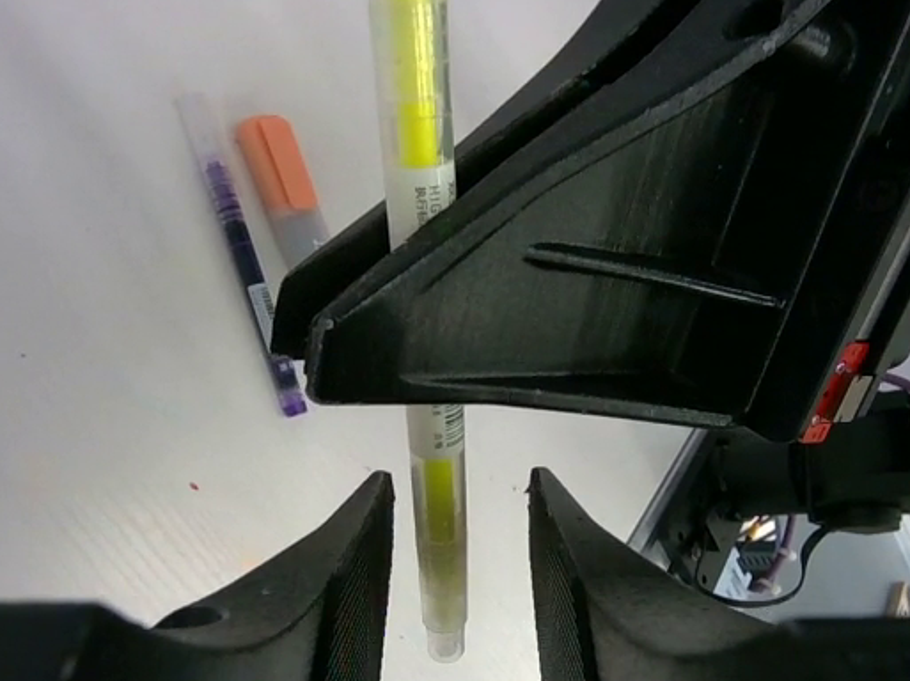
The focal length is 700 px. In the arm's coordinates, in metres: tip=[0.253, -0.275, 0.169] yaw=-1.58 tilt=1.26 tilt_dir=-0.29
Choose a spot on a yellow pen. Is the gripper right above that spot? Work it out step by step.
Yellow pen: at (408, 4)
Going straight down, the gripper lands at: (187, 532)
Offset right in the picture ≈ -0.052 m (measured parallel to the ground, though from here the point appears right of the landing spot)
Offset up in the picture ≈ 0.055 m
Picture right, in the arm's axes = (cos(yaw), sin(yaw)) = (cos(-1.58), sin(-1.58)) = (-0.009, -1.000)
Picture up, in the arm's axes = (-sin(yaw), cos(yaw)) = (1.000, -0.009)
Move = offset right × picture right + offset up × picture up = -0.052 × (-0.009, -1.000) + 0.055 × (1.000, -0.009) = (0.055, 0.052) m
New position = tip + move = (0.253, -0.275) + (0.055, 0.052) = (0.308, -0.223) m
Distance to move = √(0.055² + 0.052²) = 0.076 m
Lined up (within 0.02 m)? 0.076 ≥ 0.02, so no
